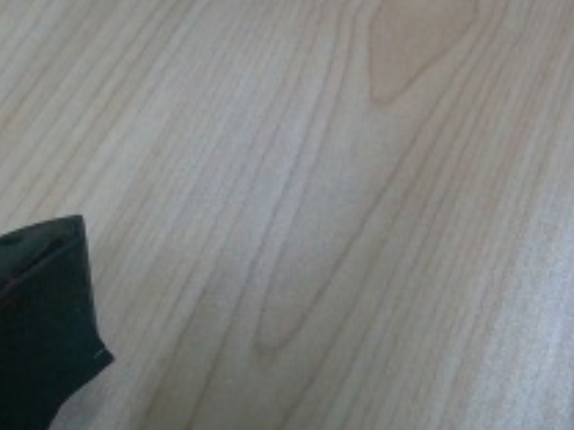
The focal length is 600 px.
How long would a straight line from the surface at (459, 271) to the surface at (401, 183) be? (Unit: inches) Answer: 0.9in
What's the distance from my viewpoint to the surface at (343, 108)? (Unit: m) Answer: 0.130m
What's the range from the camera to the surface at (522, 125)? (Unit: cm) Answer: 12.2cm
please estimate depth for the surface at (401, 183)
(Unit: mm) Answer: 119mm
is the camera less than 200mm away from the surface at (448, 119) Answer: yes
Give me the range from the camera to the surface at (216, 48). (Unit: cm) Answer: 14.4cm
